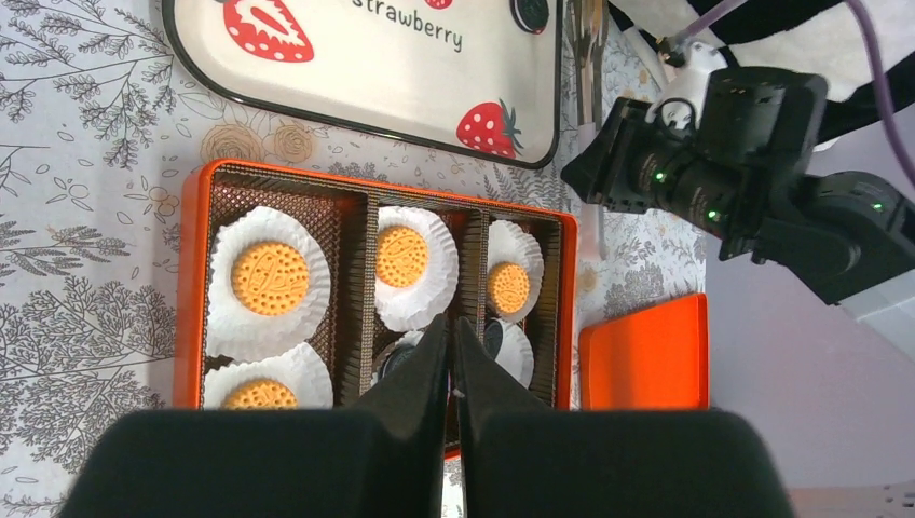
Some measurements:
To end up at the yellow cookie at column 509, row 283, should the orange-yellow cookie at column 271, row 269 be nudged left or right? -> right
Considering the gripper fingers open to 36 mm, is the orange-yellow cookie at column 271, row 269 too wide to fit between them? Yes or no? -> yes
Down or up in the picture: which way must the strawberry-print tray at column 427, row 72 go to end up at the yellow cookie at column 509, row 283? -> down
To put the orange-yellow cookie at column 271, row 269 at the strawberry-print tray at column 427, row 72, which way in the frame must it move? Answer with up or down. -> up
